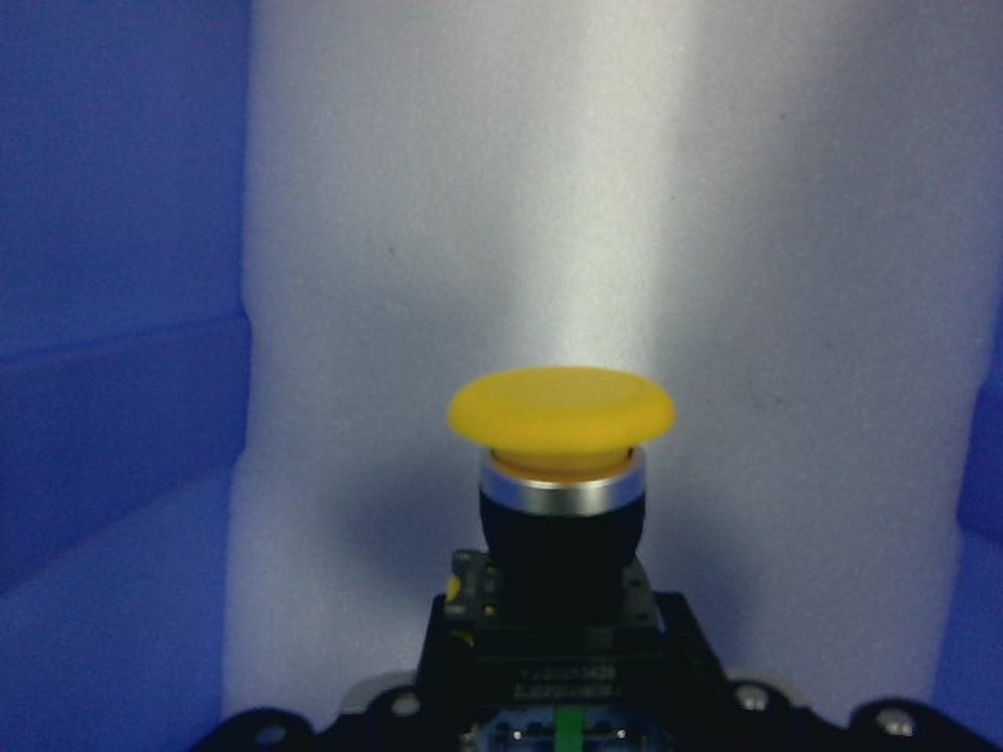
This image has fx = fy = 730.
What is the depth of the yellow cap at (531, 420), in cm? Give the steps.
Physical size ≈ 4.5 cm
Edge pixels: (448, 420), (673, 420)
Size in pixels = 673 - 448 = 225 px
Depth = focal length · physical size / size in pixels = 730 · 4.5 / 225 = 14.6 cm
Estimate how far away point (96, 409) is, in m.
0.13
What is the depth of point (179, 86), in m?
0.15
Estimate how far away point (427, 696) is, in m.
0.11
